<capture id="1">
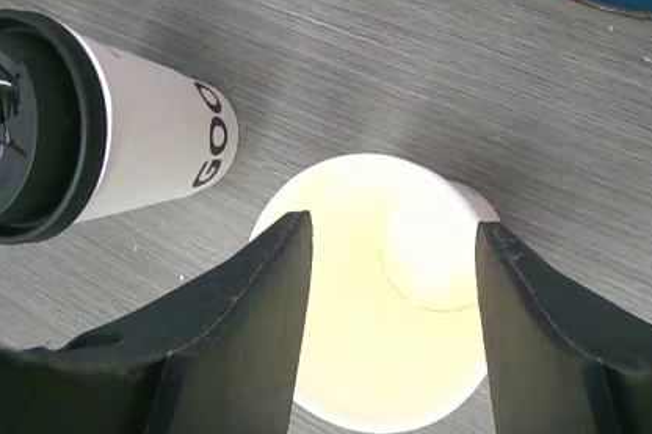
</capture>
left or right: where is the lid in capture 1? left
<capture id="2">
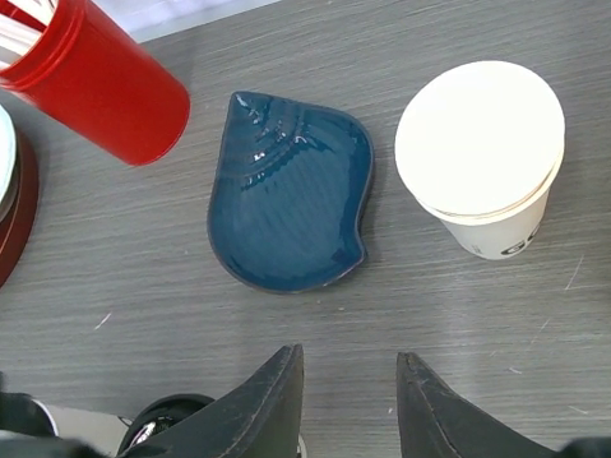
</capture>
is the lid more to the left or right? right
